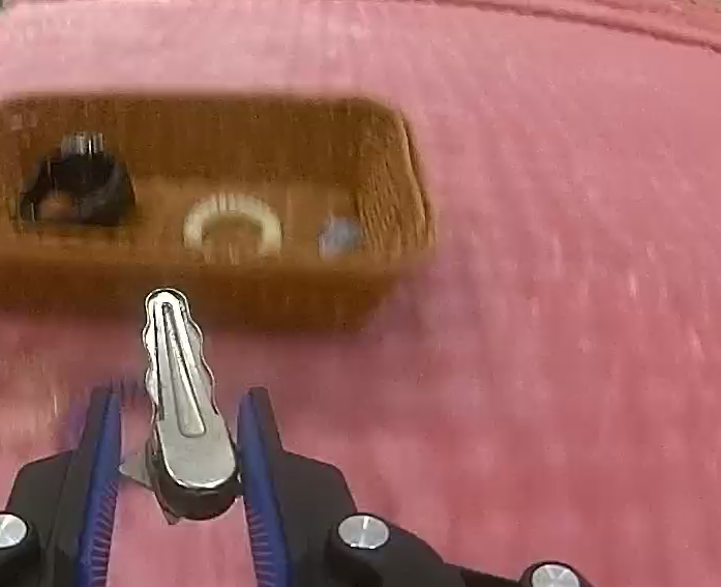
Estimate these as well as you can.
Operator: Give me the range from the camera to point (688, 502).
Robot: 9.8 inches
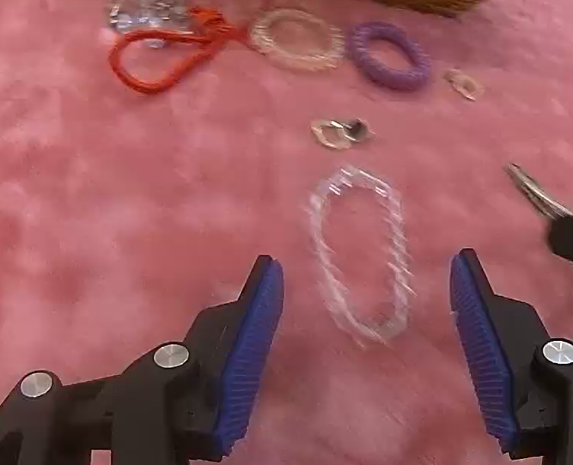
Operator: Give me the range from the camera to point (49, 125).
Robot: 6.3 inches
